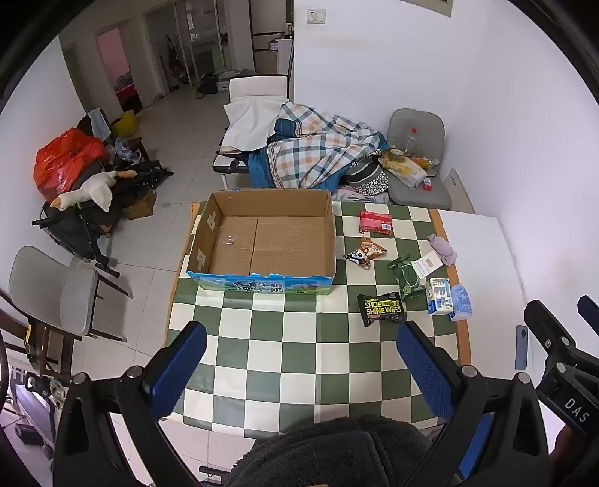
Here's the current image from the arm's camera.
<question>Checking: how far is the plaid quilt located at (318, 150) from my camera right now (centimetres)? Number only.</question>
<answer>106.6</answer>
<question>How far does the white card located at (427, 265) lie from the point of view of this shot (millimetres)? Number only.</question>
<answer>577</answer>
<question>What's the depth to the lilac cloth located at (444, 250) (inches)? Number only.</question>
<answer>22.7</answer>
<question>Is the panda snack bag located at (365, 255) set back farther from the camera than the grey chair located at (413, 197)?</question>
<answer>Nope.</answer>
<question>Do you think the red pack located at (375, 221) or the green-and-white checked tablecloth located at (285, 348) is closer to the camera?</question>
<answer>green-and-white checked tablecloth</answer>
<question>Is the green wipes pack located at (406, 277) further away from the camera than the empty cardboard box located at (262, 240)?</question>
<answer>Nope.</answer>
